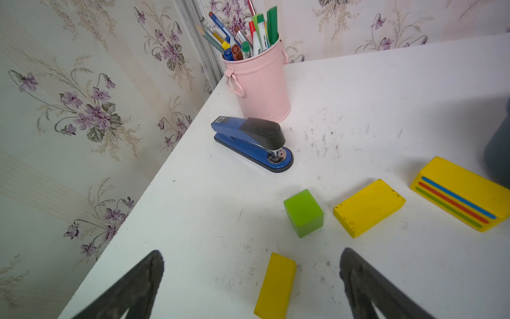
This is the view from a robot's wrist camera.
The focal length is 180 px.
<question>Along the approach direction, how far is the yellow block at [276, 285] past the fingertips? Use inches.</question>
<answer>1.3 inches in the pointing direction.</answer>
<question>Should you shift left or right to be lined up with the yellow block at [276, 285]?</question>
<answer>It's right for the yellow block at [276, 285].</answer>
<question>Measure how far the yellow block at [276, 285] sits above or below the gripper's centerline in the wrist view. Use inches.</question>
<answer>Jog 3.2 inches down.</answer>
